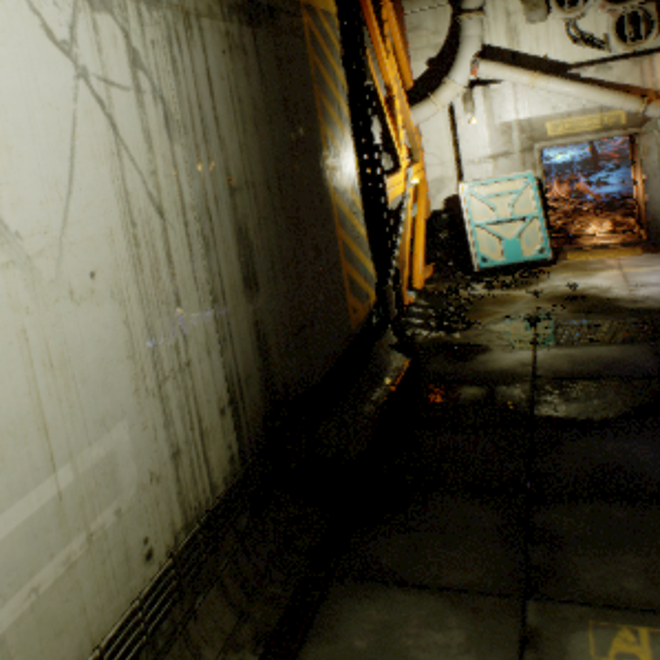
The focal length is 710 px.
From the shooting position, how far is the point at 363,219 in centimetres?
1088

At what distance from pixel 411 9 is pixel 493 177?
426cm

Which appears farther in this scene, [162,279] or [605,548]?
[605,548]

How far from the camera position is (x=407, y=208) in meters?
14.5

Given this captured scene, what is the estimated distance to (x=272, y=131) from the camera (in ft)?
24.5

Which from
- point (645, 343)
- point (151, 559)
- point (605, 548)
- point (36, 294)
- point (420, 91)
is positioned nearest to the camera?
point (36, 294)

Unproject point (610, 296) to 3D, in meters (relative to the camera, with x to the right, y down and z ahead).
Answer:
(4.74, -0.69, 13.25)

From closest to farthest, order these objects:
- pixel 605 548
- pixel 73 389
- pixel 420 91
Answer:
pixel 73 389, pixel 605 548, pixel 420 91

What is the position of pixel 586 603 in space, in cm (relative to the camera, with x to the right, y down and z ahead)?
(178, 192, 581)

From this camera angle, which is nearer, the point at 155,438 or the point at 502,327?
the point at 155,438

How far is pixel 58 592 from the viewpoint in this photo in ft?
13.0

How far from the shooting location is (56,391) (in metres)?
3.96

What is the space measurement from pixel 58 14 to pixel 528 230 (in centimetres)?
1331

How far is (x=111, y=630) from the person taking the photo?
4404 mm

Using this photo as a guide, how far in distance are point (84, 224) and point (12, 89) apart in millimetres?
954

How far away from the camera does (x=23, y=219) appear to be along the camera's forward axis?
3.71m

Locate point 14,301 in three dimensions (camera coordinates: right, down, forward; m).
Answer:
(-1.72, -0.16, 3.64)

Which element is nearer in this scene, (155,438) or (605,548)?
(155,438)

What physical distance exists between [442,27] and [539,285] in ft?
20.3

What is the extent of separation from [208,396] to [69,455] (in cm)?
179

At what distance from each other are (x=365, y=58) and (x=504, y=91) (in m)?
5.10

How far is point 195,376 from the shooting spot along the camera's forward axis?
557 centimetres

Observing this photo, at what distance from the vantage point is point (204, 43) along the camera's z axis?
19.6 ft
